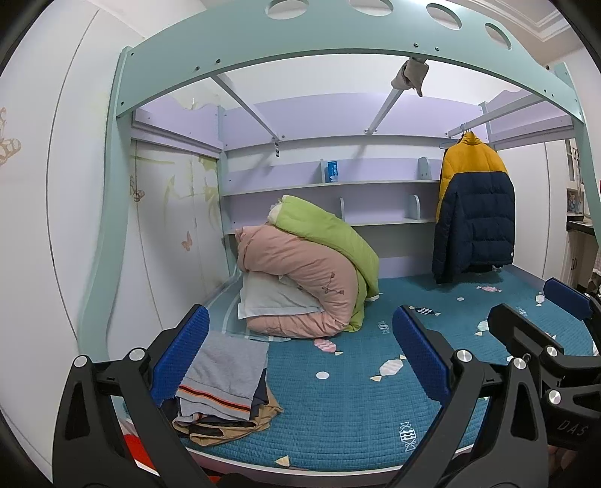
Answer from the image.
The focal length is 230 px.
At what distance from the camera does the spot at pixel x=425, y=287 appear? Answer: 118.1 cm
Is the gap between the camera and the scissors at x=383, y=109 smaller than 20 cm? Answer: scissors not found
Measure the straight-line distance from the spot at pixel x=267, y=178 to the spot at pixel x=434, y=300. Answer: 119.1 cm
